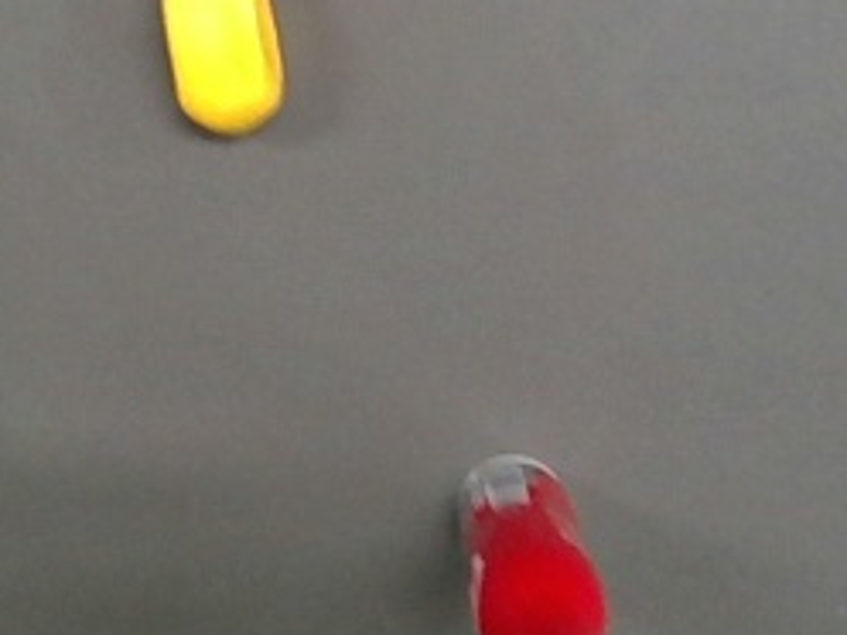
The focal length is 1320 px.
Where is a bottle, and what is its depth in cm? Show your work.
Position in the image: (534, 582)
Endpoints: (480, 625), (598, 580)
Size in pixels = √((598 - 480)² + (625 - 580)²) = 126 px
True size ≈ 4.8 cm
Distance = focal length · true size / size in pixels = 1320 · 4.8 / 126 = 50.3 cm
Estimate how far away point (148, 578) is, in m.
0.63
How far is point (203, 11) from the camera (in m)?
0.54
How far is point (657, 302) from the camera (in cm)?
60.2
